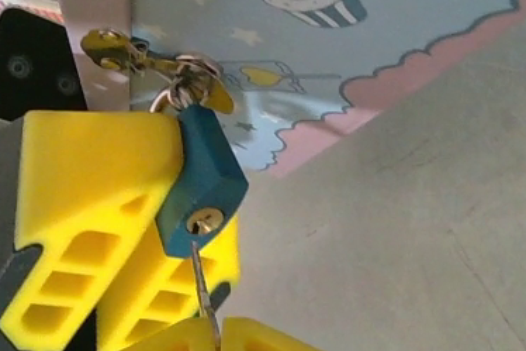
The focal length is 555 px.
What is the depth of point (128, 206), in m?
0.118
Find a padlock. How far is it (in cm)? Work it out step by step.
Position in the image: (207, 169)
Endpoints: (191, 254), (219, 121)
Span in pixels = √((219 − 191)² + (254 − 121)²) = 136 px
Real span ≈ 2.9 cm
Depth = focal length × real span / span in pixels = 555 × 2.9 / 136 = 11.8 cm
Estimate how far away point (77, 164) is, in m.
0.119
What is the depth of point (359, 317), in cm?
19.7
